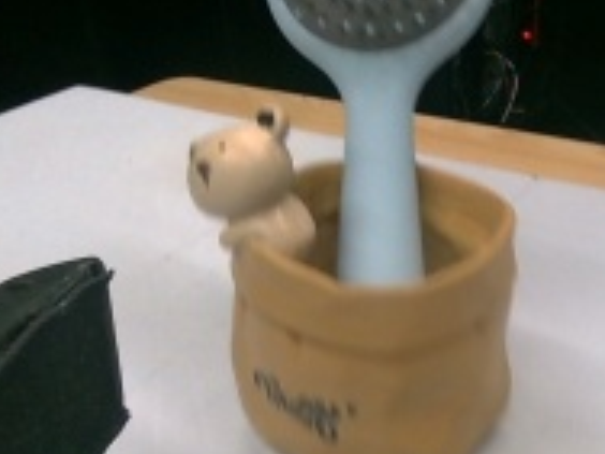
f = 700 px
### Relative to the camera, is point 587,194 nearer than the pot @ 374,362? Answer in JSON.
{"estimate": false}

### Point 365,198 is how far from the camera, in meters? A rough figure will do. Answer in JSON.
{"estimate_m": 0.20}

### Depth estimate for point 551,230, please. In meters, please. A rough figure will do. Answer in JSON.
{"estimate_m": 0.32}

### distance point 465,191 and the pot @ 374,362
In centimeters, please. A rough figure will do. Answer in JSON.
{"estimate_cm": 6}

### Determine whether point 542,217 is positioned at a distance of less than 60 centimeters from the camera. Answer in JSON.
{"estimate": true}

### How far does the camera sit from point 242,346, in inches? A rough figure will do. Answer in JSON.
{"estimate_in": 8}

